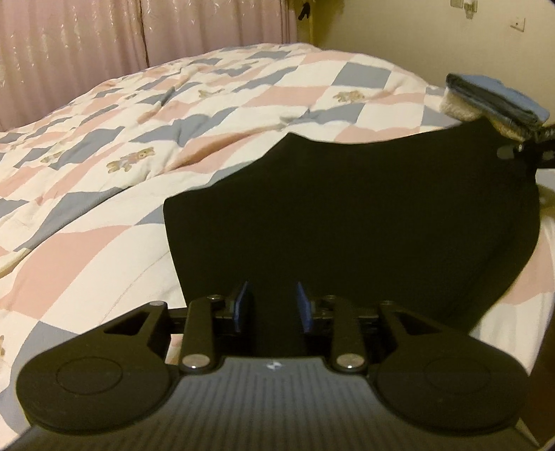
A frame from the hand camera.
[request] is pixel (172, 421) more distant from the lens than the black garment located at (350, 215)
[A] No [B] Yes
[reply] A
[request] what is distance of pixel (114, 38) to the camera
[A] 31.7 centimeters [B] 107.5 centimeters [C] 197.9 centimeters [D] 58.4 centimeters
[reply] B
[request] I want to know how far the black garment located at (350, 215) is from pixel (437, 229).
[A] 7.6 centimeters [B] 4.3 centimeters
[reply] A
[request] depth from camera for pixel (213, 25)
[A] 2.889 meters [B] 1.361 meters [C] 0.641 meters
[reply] B
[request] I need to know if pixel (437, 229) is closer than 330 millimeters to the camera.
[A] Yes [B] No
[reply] A
